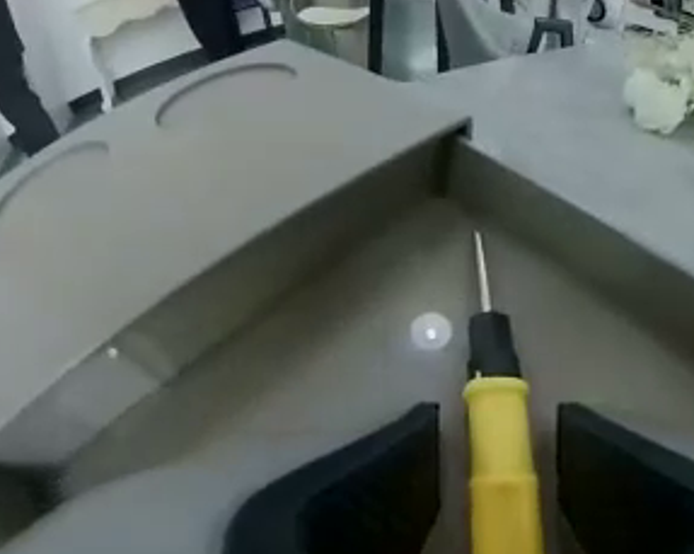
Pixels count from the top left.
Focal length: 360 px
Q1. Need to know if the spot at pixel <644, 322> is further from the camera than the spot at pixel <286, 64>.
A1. no

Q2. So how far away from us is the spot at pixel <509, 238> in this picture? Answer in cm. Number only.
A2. 15.3

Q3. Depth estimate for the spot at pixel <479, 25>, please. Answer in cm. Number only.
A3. 50.9

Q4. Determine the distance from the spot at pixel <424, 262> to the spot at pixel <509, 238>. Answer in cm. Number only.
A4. 4.1

